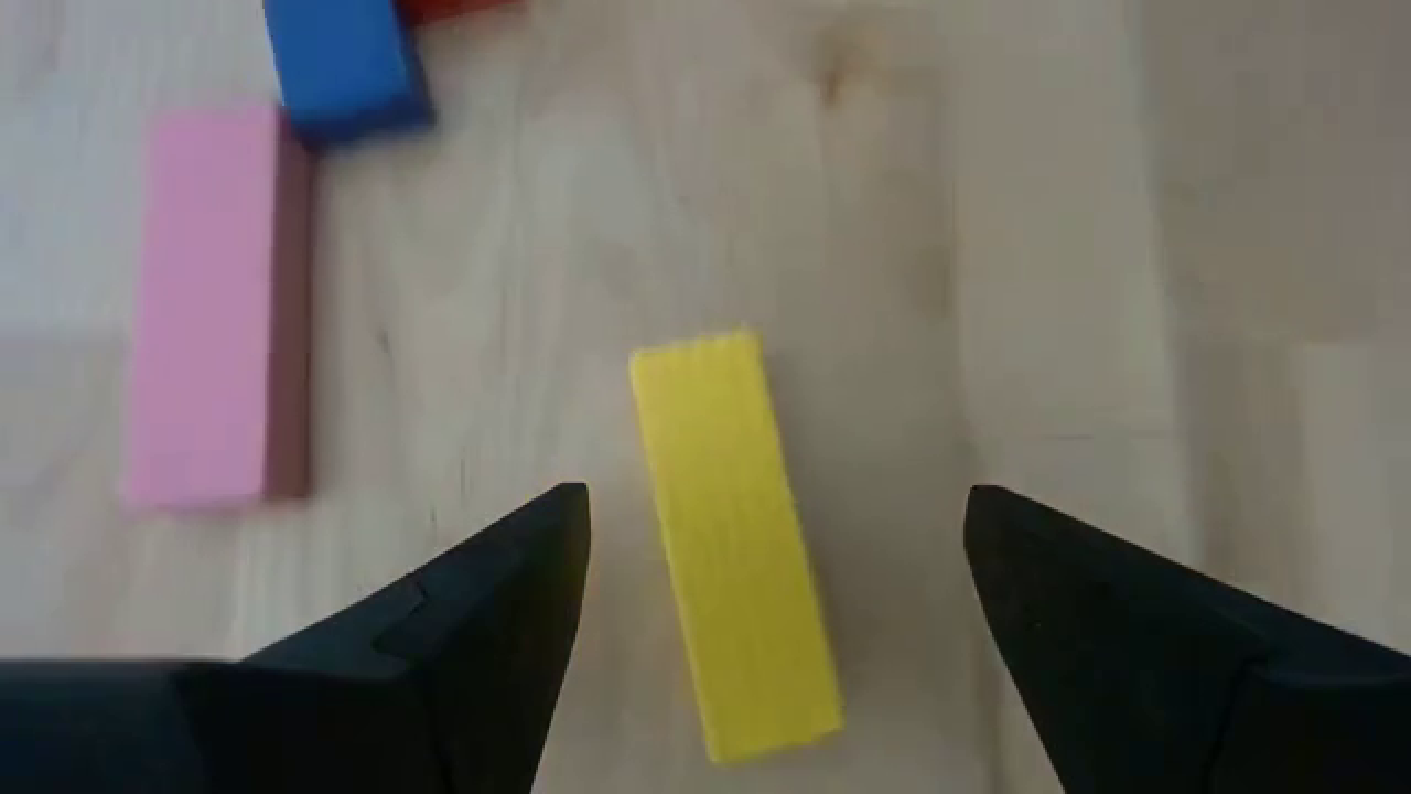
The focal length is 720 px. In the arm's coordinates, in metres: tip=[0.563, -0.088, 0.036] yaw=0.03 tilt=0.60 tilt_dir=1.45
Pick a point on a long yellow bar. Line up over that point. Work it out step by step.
Long yellow bar: pixel (733, 541)
Going straight down, the gripper lands at: (759, 535)
Error right in the image ~ -0.004 m
Error up in the image ~ -0.001 m
Image right, in the arm's axes = (cos(yaw), sin(yaw)) = (cos(0.03), sin(0.03)) = (1.000, 0.030)
Image up, in the arm's axes = (-sin(yaw), cos(yaw)) = (-0.030, 1.000)
Move = error right * image right + error up * image up = -0.004 * (1.000, 0.030) + (-0.001) * (-0.030, 1.000) = (-0.004, -0.001) m
New position = tip + move = (0.563, -0.088) + (-0.004, -0.001) = (0.559, -0.089) m
Length of the move = sqrt((-0.004)**2 + (-0.001)**2) = 0.004 m
Already lined up (within 0.02 m)? 0.004 < 0.02, so yes
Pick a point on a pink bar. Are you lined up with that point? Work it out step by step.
Pink bar: pixel (208, 309)
Going straight down, the gripper lands at: (759, 535)
Error right in the image ~ -0.099 m
Error up in the image ~ 0.039 m
Image right, in the arm's axes = (cos(yaw), sin(yaw)) = (cos(0.03), sin(0.03)) = (1.000, 0.030)
Image up, in the arm's axes = (-sin(yaw), cos(yaw)) = (-0.030, 1.000)
Move = error right * image right + error up * image up = -0.099 * (1.000, 0.030) + 0.039 * (-0.030, 1.000) = (-0.100, 0.036) m
New position = tip + move = (0.563, -0.088) + (-0.100, 0.036) = (0.463, -0.052) m
Length of the move = sqrt((-0.100)**2 + 0.036**2) = 0.106 m
Lined up (within 0.02 m)? 0.106 >= 0.02, so no
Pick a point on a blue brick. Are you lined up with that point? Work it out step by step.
Blue brick: pixel (345, 62)
Going straight down, the gripper lands at: (759, 535)
Error right in the image ~ -0.079 m
Error up in the image ~ 0.088 m
Image right, in the arm's axes = (cos(yaw), sin(yaw)) = (cos(0.03), sin(0.03)) = (1.000, 0.030)
Image up, in the arm's axes = (-sin(yaw), cos(yaw)) = (-0.030, 1.000)
Move = error right * image right + error up * image up = -0.079 * (1.000, 0.030) + 0.088 * (-0.030, 1.000) = (-0.082, 0.086) m
New position = tip + move = (0.563, -0.088) + (-0.082, 0.086) = (0.481, -0.002) m
Length of the move = sqrt((-0.082)**2 + 0.086**2) = 0.119 m
Lined up (within 0.02 m)? 0.119 >= 0.02, so no
